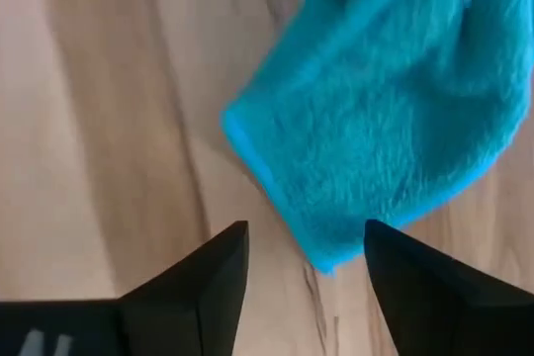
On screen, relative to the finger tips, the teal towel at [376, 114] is higher.
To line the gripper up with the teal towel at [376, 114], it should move 22 mm right and 38 mm up.
